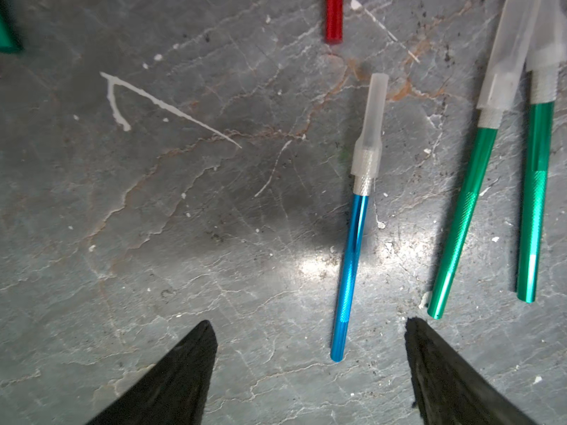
<question>If I'm the end effector, what's the offset to the translucent protective cap at [513, 21] from my fingertips? Report lengths in centimetres. Format: JSON Use signs: + is right and down and forward.</question>
<answer>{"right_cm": 8.0, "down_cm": -10.6, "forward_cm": 5.2}</answer>
